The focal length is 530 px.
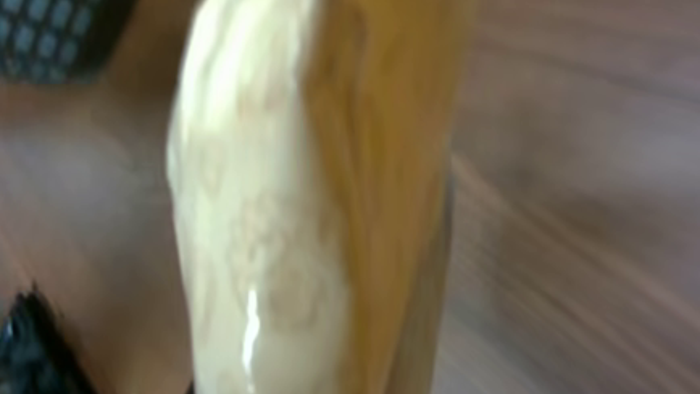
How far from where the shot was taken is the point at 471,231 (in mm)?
328

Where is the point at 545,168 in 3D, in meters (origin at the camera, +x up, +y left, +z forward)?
(0.017, -0.110, 0.310)

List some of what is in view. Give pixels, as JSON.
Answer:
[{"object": "packet", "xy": [313, 154]}]

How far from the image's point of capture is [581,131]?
302mm

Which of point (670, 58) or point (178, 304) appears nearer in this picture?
point (670, 58)

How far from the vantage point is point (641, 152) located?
0.288m

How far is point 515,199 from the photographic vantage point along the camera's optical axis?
0.317 metres

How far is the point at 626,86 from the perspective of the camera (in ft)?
0.960

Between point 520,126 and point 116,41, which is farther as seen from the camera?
point 116,41

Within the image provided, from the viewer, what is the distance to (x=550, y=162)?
1.014 ft

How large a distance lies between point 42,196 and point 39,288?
0.105 metres

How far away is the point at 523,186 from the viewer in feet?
1.035

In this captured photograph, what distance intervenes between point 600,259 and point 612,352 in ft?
0.156

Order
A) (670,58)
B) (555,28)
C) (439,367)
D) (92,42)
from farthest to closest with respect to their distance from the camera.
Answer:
(92,42) > (439,367) > (555,28) > (670,58)

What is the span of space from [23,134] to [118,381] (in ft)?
1.126

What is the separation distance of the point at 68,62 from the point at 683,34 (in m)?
0.492

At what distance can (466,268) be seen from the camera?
1.076 ft

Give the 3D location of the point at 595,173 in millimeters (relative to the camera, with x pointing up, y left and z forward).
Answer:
(13, -132, 297)
